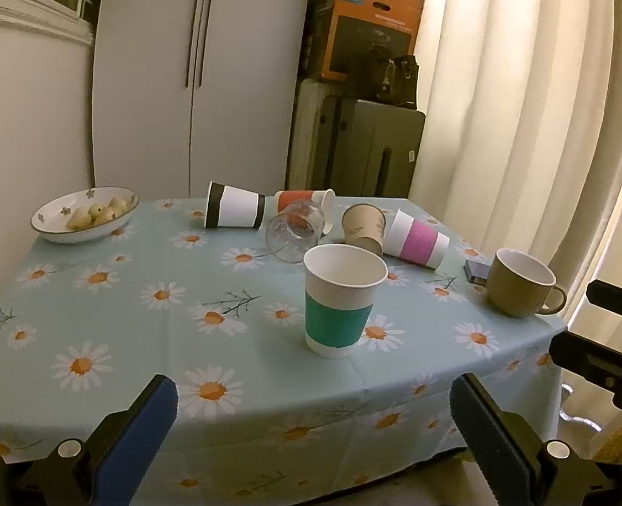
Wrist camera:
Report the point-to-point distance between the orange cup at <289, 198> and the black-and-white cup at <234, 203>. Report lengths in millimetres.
approximately 92 mm

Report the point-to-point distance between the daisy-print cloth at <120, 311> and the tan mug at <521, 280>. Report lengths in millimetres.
approximately 488 mm

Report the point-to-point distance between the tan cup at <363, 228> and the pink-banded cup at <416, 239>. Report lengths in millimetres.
approximately 82 mm

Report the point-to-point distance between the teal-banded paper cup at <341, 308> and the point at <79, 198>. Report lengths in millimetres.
approximately 561 mm

